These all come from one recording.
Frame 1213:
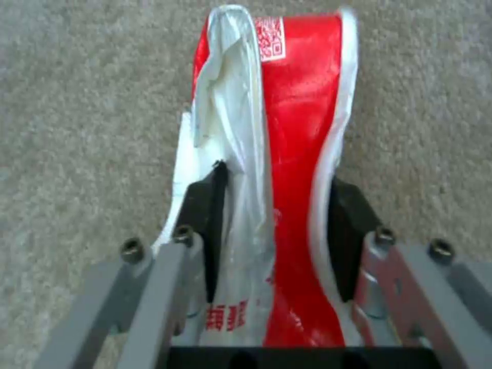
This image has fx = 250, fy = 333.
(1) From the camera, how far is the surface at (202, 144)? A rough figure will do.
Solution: 12 centimetres
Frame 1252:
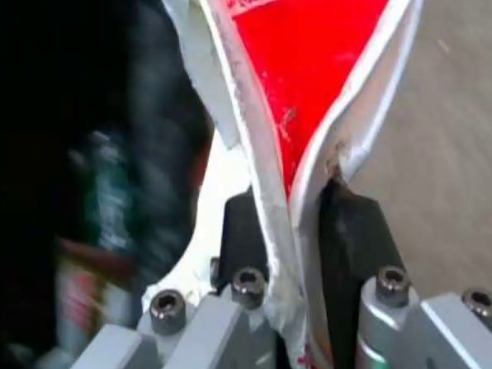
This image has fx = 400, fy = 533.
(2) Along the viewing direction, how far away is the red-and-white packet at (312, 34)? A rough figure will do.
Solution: 11 centimetres
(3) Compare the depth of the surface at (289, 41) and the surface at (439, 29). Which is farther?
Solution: the surface at (439, 29)
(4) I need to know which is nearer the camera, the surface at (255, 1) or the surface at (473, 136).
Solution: the surface at (255, 1)
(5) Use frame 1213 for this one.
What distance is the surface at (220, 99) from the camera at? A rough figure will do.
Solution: 12 centimetres
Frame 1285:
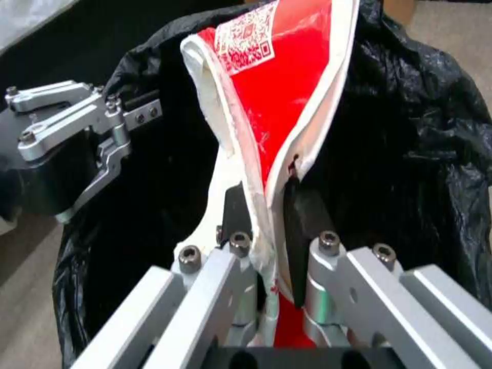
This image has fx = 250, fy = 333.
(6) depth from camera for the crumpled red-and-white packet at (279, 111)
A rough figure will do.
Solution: 11 centimetres
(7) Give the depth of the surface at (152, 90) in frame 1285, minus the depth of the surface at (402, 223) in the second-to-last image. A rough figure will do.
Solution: -25 centimetres
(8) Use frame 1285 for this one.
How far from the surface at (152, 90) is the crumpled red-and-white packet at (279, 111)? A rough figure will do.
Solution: 14 centimetres
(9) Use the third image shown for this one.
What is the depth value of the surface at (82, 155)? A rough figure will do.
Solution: 16 centimetres
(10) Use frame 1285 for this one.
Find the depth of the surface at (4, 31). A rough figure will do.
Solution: 39 centimetres
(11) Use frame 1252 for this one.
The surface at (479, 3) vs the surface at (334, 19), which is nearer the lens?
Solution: the surface at (334, 19)
